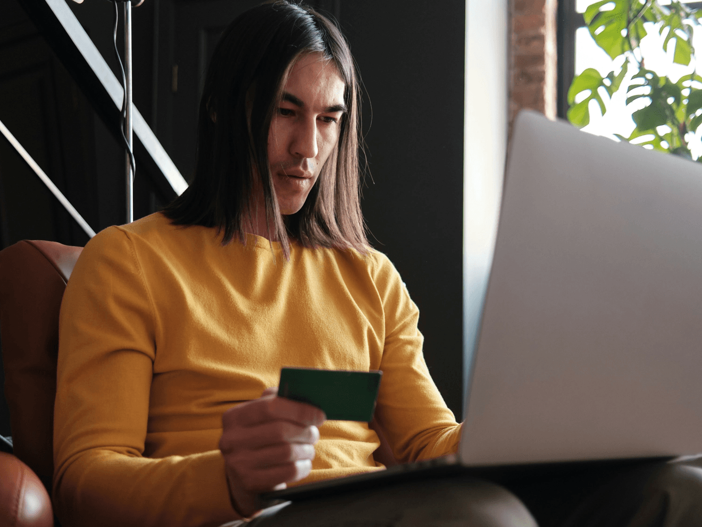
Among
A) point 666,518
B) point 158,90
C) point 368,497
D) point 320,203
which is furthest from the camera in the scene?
point 158,90

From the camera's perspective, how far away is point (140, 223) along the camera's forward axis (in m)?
1.03

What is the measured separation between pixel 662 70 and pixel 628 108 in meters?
0.23

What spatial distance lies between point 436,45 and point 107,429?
1809 mm

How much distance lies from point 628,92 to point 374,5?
35.5 inches

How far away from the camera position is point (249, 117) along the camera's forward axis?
1092mm

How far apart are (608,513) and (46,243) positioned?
803 mm

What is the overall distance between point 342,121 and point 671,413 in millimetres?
749

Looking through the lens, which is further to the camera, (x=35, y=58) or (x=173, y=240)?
(x=35, y=58)

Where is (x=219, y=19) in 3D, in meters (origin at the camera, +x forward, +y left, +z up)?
(2.83, 0.51, 0.94)

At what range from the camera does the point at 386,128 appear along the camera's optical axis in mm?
2358

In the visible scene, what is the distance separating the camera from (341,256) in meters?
1.22

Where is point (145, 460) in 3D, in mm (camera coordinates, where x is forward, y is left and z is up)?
(769, 217, -208)

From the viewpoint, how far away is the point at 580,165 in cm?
55

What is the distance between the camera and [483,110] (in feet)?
8.51

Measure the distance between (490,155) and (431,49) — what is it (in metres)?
0.61

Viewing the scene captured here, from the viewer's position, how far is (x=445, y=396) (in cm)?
225

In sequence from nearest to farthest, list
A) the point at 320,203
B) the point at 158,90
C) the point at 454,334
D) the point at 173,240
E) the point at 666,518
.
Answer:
the point at 666,518
the point at 173,240
the point at 320,203
the point at 454,334
the point at 158,90

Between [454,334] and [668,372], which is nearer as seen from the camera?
[668,372]

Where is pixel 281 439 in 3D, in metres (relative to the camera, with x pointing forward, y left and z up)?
(0.59, 0.06, -0.14)

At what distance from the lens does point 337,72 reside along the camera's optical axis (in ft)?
3.74

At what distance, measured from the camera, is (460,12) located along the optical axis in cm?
229

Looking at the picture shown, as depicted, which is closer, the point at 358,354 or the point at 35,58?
the point at 358,354
